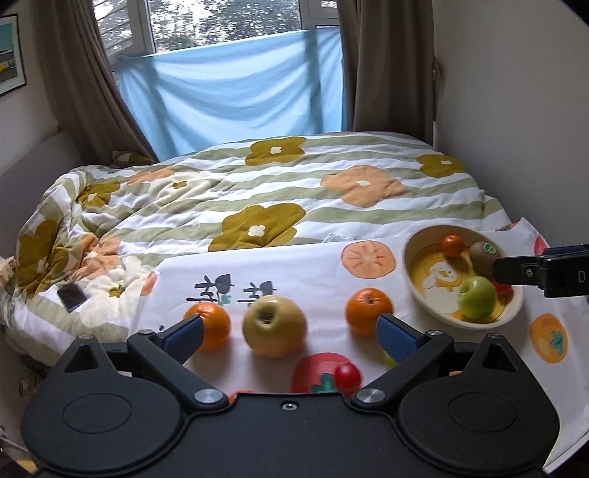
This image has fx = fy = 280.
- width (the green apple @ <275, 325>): 3 inches
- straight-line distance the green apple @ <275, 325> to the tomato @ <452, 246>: 12 inches
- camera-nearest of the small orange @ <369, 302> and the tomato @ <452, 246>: The small orange
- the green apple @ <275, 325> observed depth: 11 inches
